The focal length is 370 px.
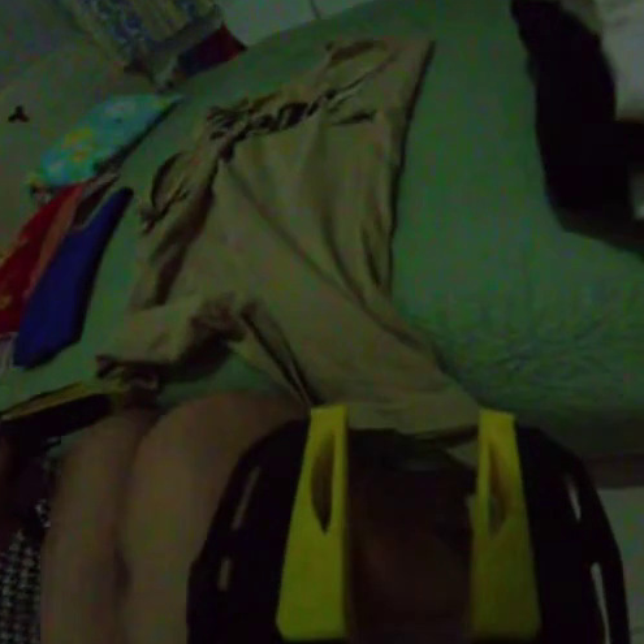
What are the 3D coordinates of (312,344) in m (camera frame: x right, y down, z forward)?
(-0.007, 0.017, 0.297)

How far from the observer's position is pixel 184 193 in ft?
2.031

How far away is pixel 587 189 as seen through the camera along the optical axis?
20.3 cm

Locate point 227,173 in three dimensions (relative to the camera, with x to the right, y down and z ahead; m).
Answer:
(-0.153, -0.233, 0.571)

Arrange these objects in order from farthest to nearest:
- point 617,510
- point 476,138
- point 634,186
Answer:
point 617,510
point 476,138
point 634,186

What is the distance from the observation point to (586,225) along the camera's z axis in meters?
0.231

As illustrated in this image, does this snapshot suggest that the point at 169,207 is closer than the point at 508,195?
No

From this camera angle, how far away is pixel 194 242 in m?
0.505

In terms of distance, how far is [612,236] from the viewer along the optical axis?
218mm

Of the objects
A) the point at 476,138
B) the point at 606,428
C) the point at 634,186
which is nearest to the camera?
the point at 634,186

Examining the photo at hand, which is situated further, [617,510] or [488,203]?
[617,510]

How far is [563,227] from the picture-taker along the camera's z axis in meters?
0.241

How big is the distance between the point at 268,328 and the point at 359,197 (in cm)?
15.4

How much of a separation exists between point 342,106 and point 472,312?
17.12 inches

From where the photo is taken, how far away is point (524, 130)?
12.25 inches

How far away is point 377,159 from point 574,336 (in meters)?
0.270

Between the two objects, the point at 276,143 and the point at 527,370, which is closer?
the point at 527,370

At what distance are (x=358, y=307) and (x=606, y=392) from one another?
0.672ft

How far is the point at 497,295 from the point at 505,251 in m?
0.037

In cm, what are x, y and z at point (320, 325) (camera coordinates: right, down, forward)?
(-0.1, 0.3, 30.0)

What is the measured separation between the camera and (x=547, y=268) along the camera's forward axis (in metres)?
0.238

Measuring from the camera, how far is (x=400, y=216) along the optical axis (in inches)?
12.75
